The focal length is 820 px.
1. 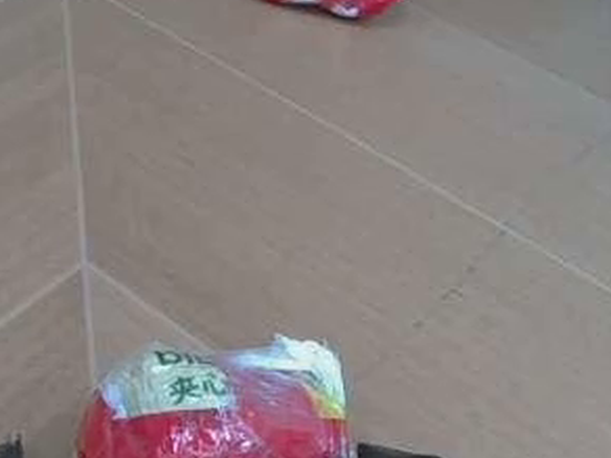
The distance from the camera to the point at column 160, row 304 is 26.5 centimetres.
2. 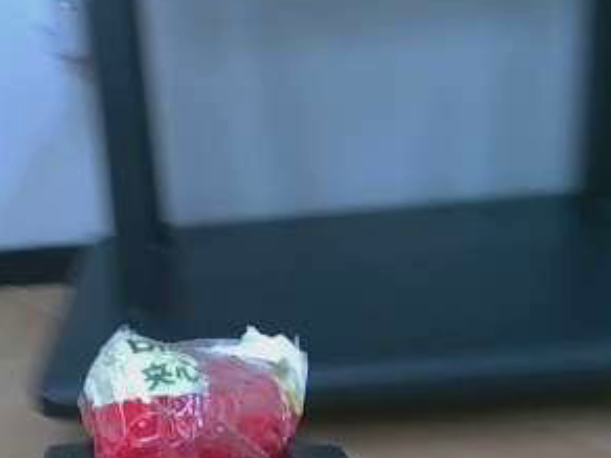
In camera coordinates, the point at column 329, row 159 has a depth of 109.1 centimetres.
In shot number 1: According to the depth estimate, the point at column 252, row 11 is 42.4 centimetres from the camera.
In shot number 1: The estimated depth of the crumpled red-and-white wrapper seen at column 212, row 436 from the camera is 18.0 centimetres.
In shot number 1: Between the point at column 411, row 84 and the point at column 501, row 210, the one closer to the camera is the point at column 501, row 210.
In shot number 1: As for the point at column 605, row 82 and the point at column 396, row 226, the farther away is the point at column 605, row 82.
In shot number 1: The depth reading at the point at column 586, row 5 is 54.0 centimetres.
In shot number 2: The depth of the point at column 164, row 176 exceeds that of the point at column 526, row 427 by 32.9 centimetres.
